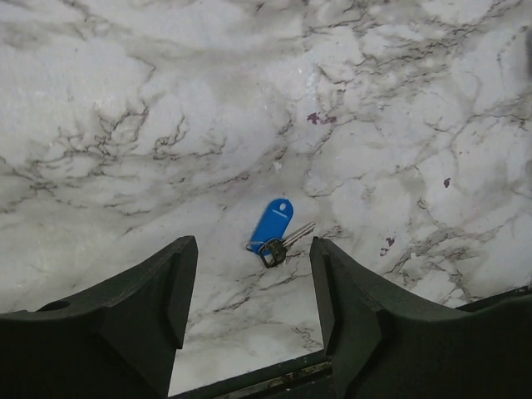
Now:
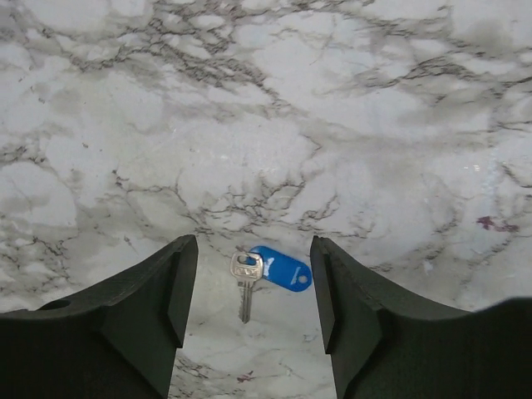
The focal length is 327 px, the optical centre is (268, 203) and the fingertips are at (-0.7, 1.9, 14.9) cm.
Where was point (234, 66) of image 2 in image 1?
out of view
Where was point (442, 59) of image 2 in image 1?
out of view
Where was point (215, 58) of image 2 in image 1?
out of view
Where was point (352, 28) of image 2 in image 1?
out of view
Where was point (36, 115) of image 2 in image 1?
out of view
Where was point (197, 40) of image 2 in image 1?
out of view
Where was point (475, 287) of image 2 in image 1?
[315, 173]
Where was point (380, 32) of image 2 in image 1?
out of view
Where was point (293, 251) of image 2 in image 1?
[154, 182]
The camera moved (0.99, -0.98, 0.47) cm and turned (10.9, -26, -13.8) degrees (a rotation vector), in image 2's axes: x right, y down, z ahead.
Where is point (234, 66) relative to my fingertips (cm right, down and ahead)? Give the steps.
Match in image 1: out of view, so can't triangulate
Depth ≈ 23.5 cm
Right of the camera = (x − centre x) × depth / focal length = (234 − 268) × 23.5 / 327 = -2.4 cm
Down from the camera = (y − centre y) × depth / focal length = (66 − 203) × 23.5 / 327 = -9.8 cm
Offset = (right, down, depth) − fingertips = (-2.4, -9.8, 23.5) − (-0.7, 1.9, 14.9) = (-1.7, -11.7, 8.6) cm
If I closed now, would that point be between the fingertips? no
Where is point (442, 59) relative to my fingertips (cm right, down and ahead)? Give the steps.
Match in image 1: out of view, so can't triangulate
Depth ≈ 21.1 cm
Right of the camera ≈ 11.4 cm
Down from the camera ≈ -9.4 cm
Offset = (right, down, depth) − fingertips = (11.4, -9.4, 21.1) − (-0.7, 1.9, 14.9) = (12.1, -11.3, 6.2) cm
If I closed now, would that point be between the fingertips? no
